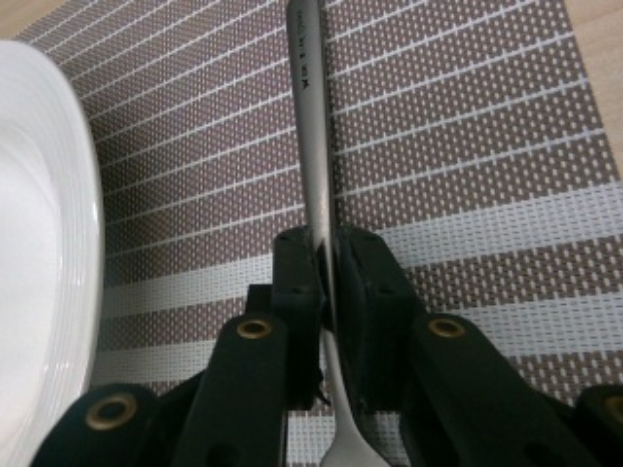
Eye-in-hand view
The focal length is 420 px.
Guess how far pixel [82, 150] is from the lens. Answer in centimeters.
approx. 11 cm

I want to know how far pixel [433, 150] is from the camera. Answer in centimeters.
approx. 11 cm

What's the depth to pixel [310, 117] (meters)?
approx. 0.12 m

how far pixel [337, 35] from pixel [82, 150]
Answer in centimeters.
approx. 8 cm

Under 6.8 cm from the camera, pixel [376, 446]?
no

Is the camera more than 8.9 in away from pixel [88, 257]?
no

